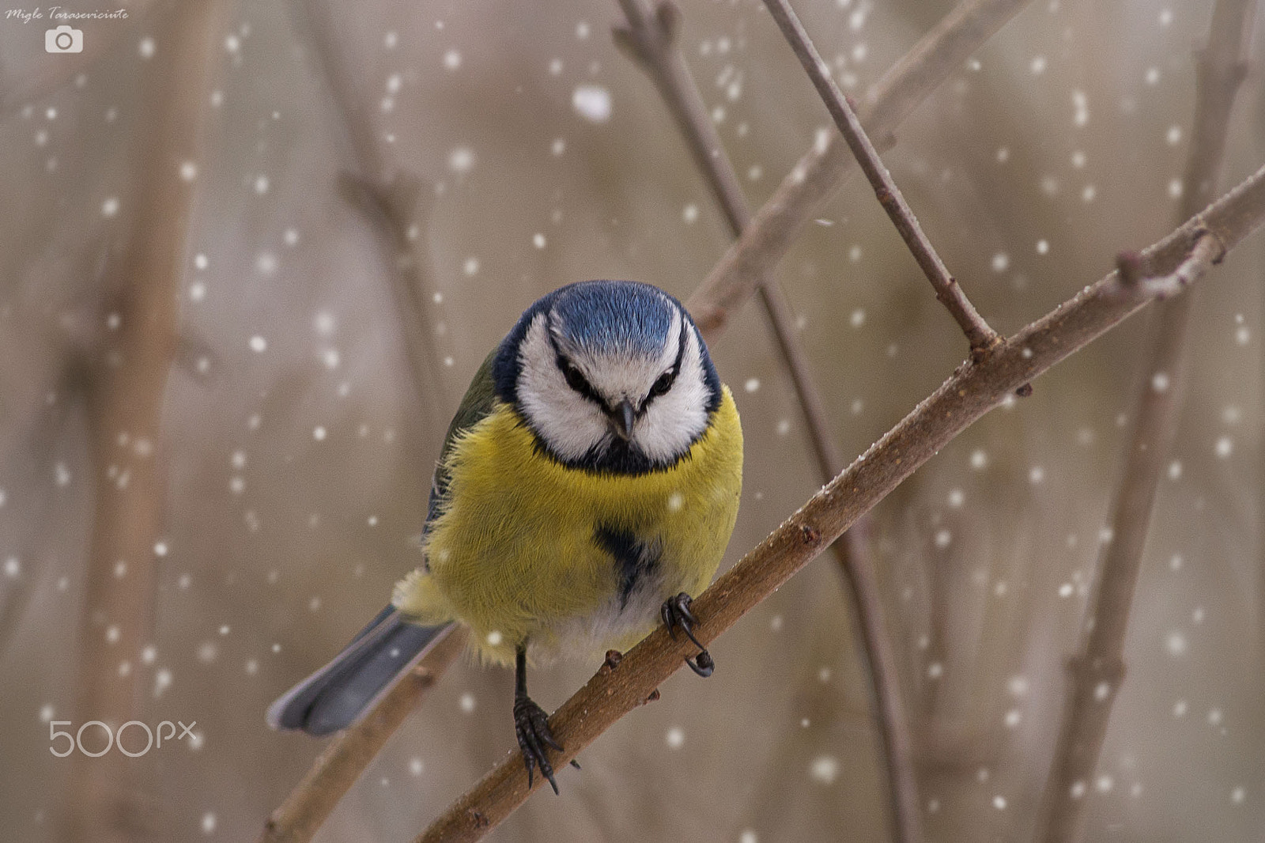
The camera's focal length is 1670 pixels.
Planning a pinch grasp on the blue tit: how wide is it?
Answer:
approx. 0.062 meters
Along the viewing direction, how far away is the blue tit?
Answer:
approx. 0.294 meters
